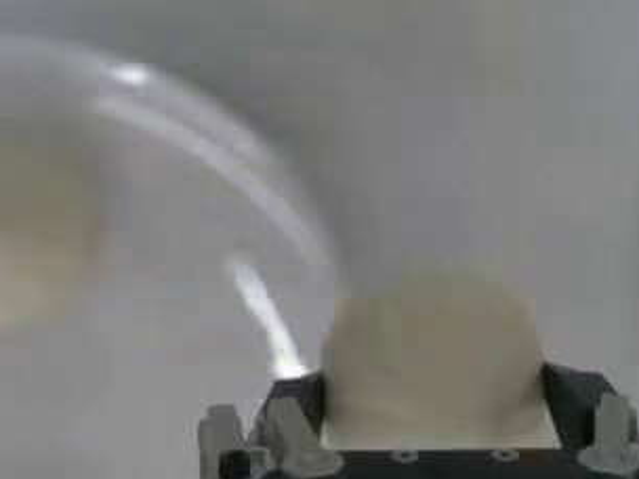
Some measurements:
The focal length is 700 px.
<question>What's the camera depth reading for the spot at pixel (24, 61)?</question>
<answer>315 mm</answer>
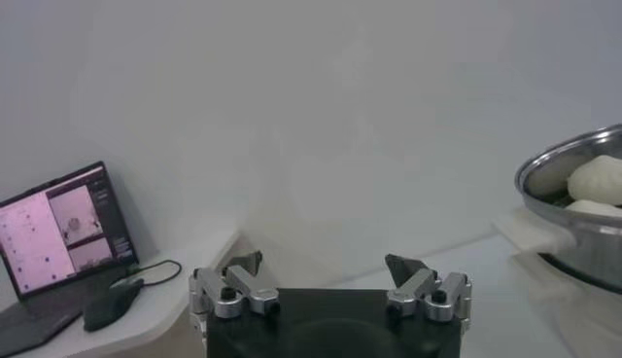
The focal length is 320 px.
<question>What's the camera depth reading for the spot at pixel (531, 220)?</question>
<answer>340 mm</answer>
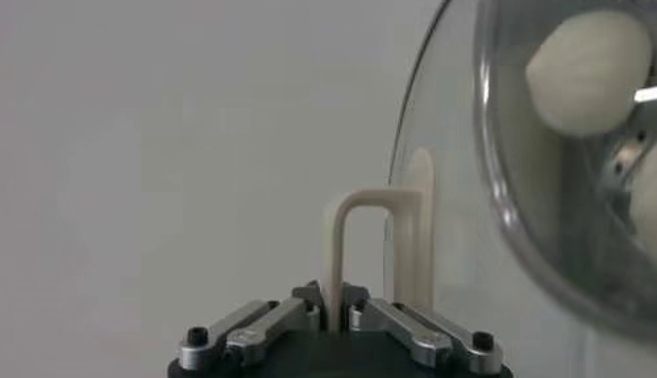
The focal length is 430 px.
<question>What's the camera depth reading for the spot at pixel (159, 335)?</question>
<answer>519 mm</answer>
